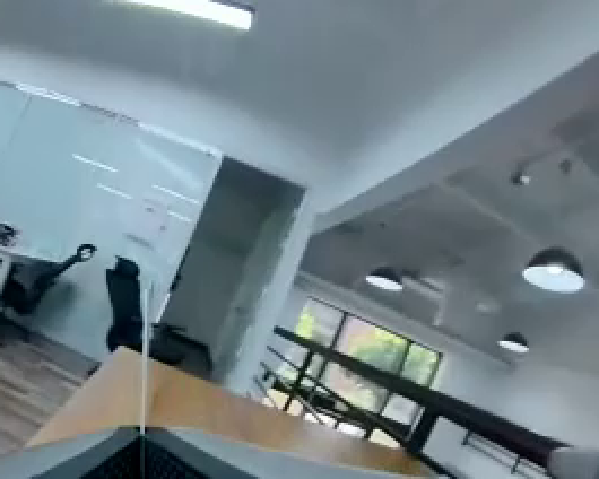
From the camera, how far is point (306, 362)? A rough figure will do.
Roughly 2.5 m from the viewpoint.

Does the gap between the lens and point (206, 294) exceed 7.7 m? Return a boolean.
false

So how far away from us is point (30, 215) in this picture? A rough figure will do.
Looks like 2.5 m.

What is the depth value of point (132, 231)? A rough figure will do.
2.9 m from the camera.

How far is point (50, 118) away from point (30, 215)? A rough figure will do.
Roughly 1.1 m in a straight line.

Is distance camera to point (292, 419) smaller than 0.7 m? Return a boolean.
false

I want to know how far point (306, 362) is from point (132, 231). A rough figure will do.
About 1.9 m apart.

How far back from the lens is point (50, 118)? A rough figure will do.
2.7 m from the camera.

